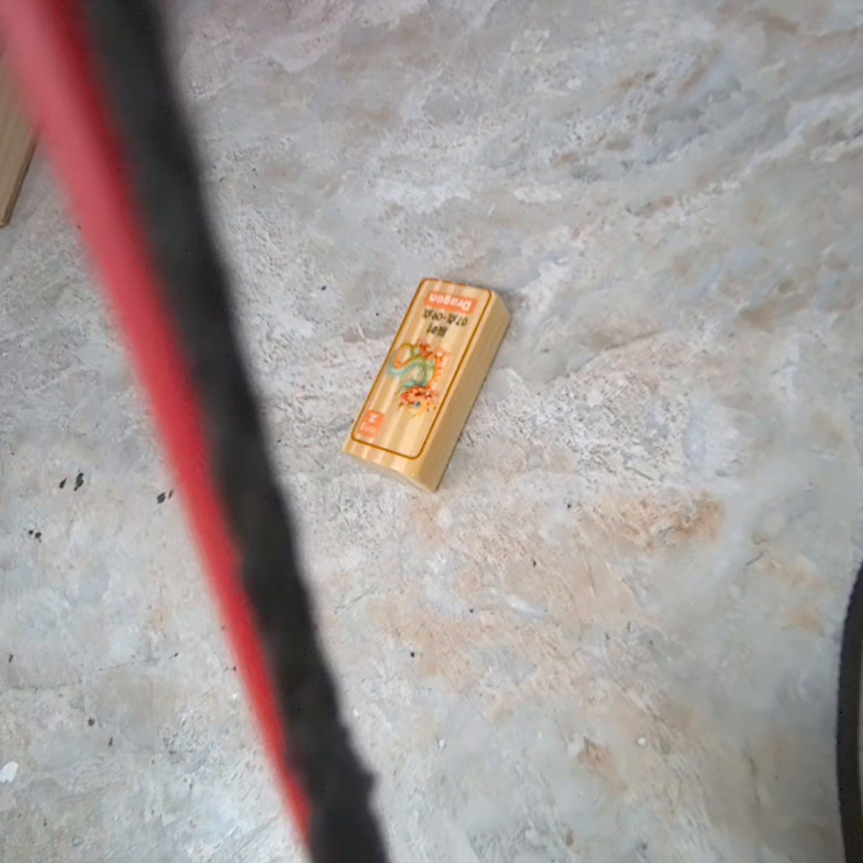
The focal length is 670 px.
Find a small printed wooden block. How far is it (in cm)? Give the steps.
Pixel: (403, 436)
Endpoints: (388, 471), (471, 287)
Apparent size = √((471 − 388)² + (471 − 287)²) = 202 px
True size ≈ 6.0 cm
Depth = focal length × true size / apparent size = 670 × 6.0 / 202 = 19.9 cm
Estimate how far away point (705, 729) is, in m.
0.160
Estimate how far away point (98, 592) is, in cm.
24.5
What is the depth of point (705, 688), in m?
0.163
